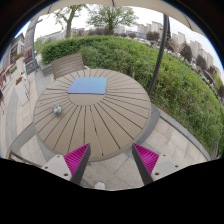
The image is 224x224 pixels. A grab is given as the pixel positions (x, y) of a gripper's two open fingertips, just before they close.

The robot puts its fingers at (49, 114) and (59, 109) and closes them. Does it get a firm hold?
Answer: No

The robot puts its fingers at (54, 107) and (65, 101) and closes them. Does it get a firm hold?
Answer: No

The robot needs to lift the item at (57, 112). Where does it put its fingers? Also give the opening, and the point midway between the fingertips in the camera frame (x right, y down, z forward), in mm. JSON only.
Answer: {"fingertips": [[52, 112], [63, 106]], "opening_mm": 71, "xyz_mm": [-301, -13, 420]}

